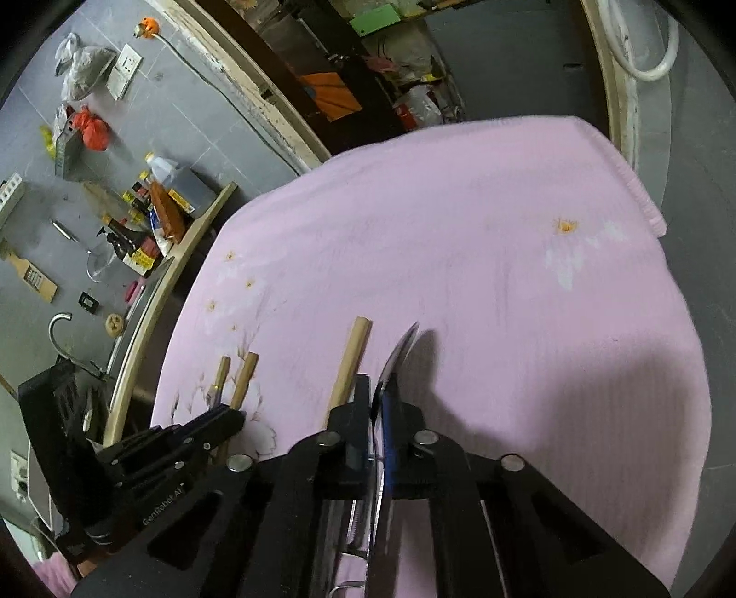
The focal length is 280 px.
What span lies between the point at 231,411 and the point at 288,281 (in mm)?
110

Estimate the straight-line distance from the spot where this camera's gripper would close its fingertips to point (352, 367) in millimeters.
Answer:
23

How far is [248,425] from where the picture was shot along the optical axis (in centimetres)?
16.9

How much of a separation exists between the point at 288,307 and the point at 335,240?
6.3 centimetres

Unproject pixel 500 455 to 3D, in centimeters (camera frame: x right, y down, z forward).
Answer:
(5.1, 5.7, 9.2)

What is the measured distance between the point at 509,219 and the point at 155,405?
1.337ft

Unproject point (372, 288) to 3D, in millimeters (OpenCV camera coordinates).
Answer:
(2, -13, 171)

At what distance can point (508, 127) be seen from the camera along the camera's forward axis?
0.581 ft

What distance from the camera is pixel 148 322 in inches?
17.80

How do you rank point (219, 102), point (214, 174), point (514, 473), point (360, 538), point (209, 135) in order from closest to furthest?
point (514, 473) < point (360, 538) < point (219, 102) < point (209, 135) < point (214, 174)

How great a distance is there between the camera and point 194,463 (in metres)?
0.124

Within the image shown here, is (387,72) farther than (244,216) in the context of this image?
Yes

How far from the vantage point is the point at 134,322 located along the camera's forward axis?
2.202ft

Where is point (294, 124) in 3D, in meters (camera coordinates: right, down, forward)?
(-0.166, -0.407, 0.510)

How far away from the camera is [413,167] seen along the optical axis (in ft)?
0.682

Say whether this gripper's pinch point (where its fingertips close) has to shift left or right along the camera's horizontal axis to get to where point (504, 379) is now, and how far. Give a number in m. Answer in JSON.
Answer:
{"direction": "right", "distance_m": 0.056}

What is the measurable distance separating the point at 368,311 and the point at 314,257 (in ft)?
0.261

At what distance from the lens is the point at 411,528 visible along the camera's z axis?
9.2cm

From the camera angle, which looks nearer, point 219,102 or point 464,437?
point 464,437

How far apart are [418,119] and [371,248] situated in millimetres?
1329

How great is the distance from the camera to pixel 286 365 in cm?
17.7

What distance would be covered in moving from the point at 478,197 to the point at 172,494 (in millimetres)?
250

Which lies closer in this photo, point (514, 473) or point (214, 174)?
point (514, 473)

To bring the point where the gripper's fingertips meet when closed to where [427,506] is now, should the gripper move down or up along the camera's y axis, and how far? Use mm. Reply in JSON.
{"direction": "down", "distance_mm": 45}

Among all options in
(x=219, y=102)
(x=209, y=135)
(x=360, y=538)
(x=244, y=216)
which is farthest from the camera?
(x=209, y=135)

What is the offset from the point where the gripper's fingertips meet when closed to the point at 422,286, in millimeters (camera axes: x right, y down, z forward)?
(28, -49, 24)

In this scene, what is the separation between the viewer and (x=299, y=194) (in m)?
0.280
